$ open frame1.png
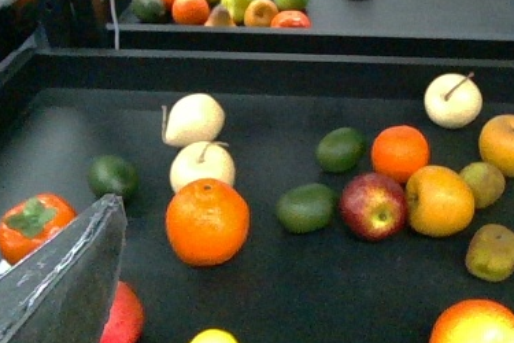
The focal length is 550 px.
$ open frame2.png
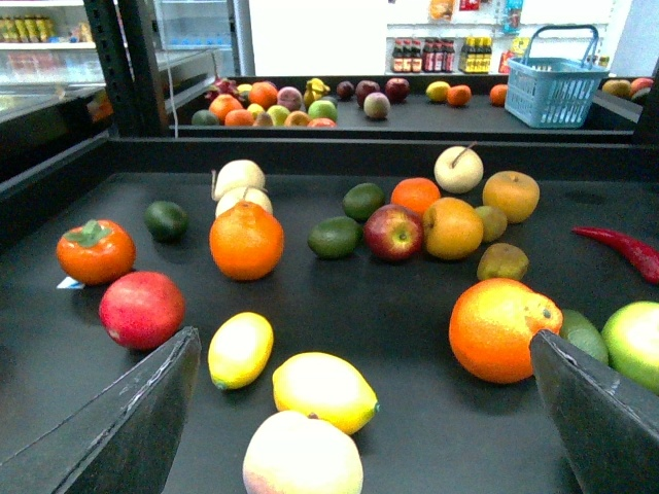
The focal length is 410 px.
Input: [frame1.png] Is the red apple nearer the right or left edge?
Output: right
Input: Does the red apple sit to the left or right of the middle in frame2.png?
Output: left
